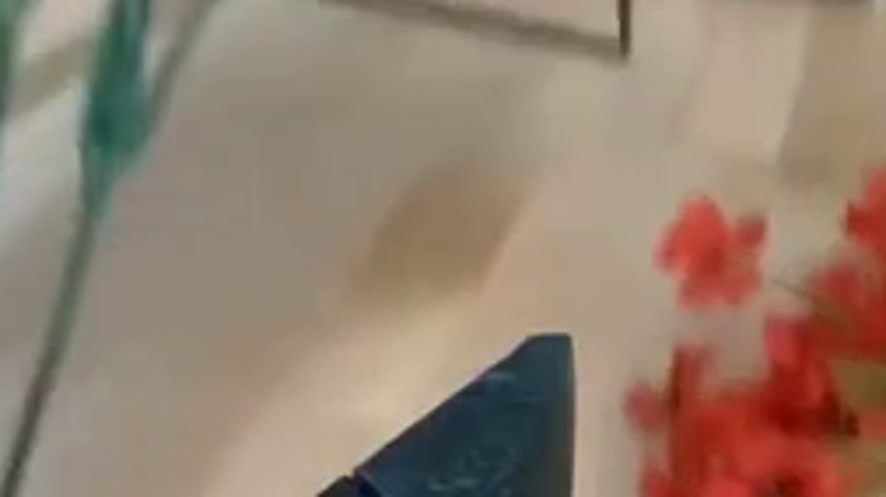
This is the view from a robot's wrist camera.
### Jaw opening for the red bloom at pixel (709, 253)? Reply in plain English.
roughly 0.032 m

### Looking at this photo, what's the depth of the red bloom at pixel (709, 253)? Reply in plain English.
0.369 m.

